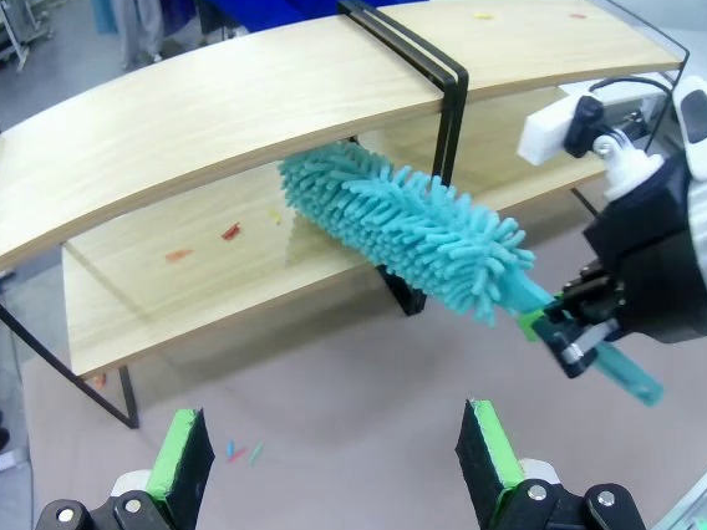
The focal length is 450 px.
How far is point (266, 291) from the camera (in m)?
0.456
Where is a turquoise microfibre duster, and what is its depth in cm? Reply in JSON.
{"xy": [451, 246], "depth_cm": 33.4}
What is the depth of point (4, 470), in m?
1.272
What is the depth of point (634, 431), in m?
0.501
